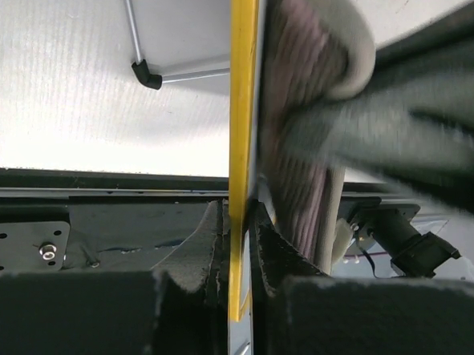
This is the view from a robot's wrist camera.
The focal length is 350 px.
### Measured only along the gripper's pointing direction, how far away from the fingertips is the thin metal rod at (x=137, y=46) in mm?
Roughly 135mm ahead of the tips.

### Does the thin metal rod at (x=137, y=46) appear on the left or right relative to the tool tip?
Pretty sure it's left.

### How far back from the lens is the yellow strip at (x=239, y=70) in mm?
I'd say 82mm.

